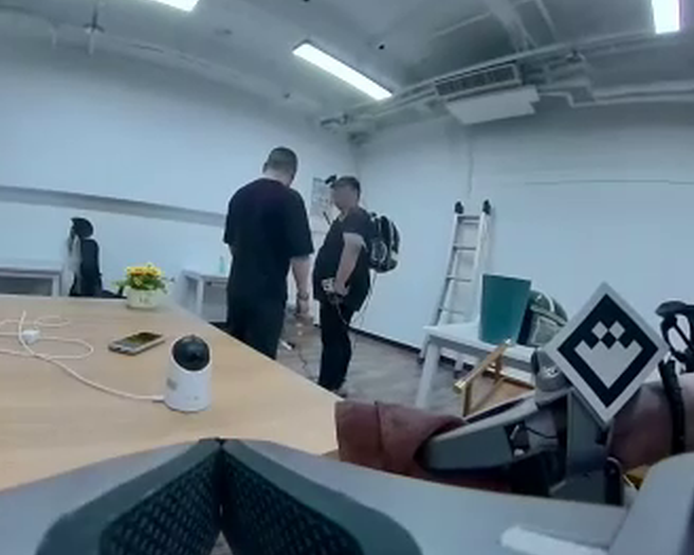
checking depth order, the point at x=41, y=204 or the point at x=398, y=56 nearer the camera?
the point at x=41, y=204
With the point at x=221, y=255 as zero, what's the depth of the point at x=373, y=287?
approximately 1.00m
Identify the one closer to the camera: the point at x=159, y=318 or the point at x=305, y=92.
the point at x=159, y=318
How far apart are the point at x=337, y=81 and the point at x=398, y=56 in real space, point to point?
approximately 0.83m
